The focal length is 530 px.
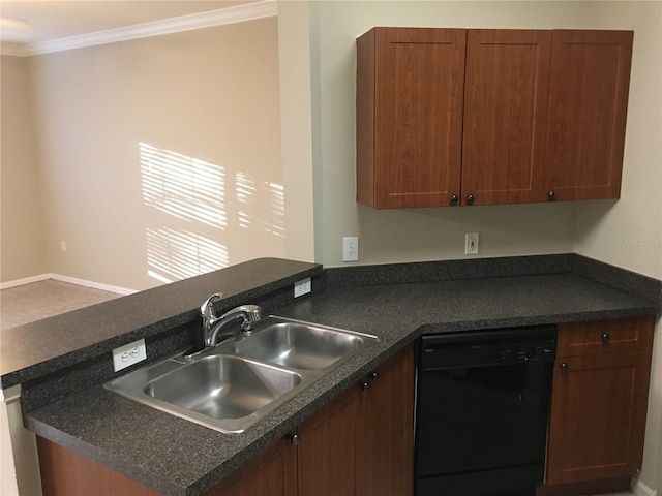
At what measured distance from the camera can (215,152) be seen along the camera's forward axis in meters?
5.12

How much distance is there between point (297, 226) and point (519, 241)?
1.23 m

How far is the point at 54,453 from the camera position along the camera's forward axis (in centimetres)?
144

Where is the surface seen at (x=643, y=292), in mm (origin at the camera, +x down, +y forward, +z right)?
(206, 2449, 1434)

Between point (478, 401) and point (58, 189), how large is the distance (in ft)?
20.1

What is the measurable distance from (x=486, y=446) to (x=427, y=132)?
4.62 ft

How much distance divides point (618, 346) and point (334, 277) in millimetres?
1339

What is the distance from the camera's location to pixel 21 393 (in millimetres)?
1412

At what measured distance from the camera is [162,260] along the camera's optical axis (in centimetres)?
581

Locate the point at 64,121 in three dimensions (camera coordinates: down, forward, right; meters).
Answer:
(-1.51, 6.36, -3.17)

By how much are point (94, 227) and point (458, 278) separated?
16.3ft

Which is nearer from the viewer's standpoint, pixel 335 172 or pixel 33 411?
pixel 33 411

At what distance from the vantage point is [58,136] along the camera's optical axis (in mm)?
6492

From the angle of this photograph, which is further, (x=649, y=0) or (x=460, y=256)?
(x=460, y=256)

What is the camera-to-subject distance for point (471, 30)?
232cm

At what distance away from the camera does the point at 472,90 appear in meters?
2.37

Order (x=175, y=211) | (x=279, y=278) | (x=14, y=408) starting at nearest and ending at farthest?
(x=14, y=408) < (x=279, y=278) < (x=175, y=211)

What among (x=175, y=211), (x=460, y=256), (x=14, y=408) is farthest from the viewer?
(x=175, y=211)

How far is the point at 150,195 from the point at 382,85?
405 cm

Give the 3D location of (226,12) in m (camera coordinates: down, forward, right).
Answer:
(-2.08, 4.73, -0.93)

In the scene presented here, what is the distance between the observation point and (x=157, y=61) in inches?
210

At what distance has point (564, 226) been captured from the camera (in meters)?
2.94

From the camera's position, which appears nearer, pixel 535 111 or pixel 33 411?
pixel 33 411
